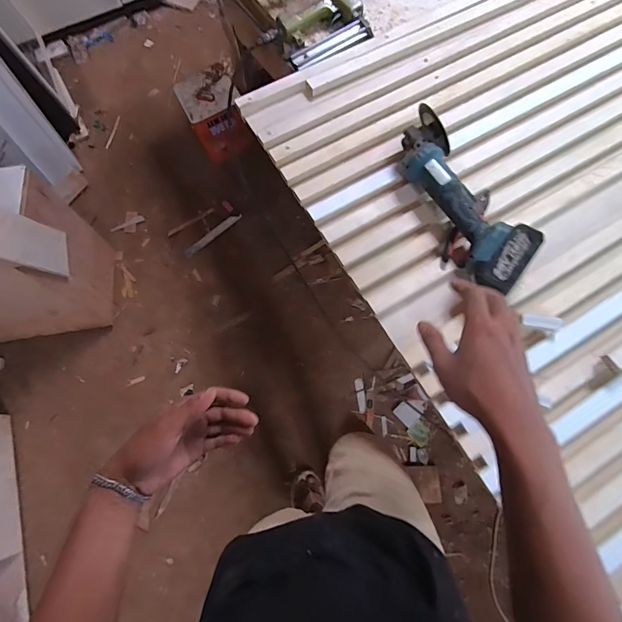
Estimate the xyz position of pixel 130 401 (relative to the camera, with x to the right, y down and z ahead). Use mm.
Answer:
(-774, 384, 1605)

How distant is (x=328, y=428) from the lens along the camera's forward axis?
4.755ft

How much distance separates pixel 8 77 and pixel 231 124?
947mm

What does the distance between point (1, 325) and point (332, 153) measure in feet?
4.88

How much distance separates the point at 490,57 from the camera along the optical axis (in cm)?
76.1

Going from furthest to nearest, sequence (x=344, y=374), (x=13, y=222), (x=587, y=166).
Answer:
(x=344, y=374), (x=13, y=222), (x=587, y=166)

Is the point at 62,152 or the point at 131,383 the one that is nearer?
the point at 131,383

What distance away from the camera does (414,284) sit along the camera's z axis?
0.61 m

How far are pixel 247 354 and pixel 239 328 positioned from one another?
122mm

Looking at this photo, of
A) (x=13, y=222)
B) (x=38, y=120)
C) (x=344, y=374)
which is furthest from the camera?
(x=38, y=120)

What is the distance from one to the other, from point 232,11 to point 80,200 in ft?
3.65

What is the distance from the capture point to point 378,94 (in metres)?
0.74

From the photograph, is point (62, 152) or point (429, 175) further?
point (62, 152)

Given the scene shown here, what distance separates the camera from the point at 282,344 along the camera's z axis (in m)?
1.56

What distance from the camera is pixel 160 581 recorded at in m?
1.38

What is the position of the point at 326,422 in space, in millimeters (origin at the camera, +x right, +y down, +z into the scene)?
(61, 440, 1459)

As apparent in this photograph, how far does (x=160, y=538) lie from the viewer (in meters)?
1.40

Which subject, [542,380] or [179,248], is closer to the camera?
[542,380]

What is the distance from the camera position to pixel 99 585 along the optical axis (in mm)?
370

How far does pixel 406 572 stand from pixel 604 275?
566 millimetres

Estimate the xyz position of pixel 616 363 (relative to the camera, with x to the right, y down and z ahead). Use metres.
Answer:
(0.462, 0.079, 0.539)

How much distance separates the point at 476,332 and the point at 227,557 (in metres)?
0.43

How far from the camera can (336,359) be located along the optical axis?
152.3cm
